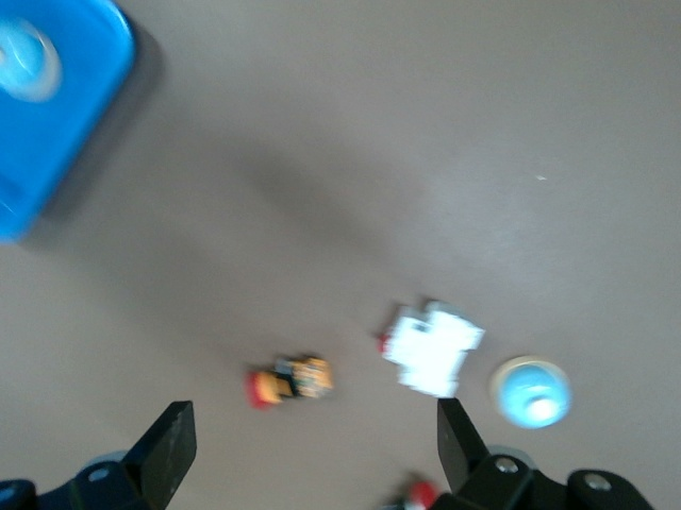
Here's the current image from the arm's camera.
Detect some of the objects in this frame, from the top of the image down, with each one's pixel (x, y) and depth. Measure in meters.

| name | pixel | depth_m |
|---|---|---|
| blue plastic tray | [93, 39] | 0.388 |
| white toy figure | [430, 347] | 0.371 |
| orange black toy figure | [308, 376] | 0.400 |
| blue round cap | [535, 393] | 0.365 |

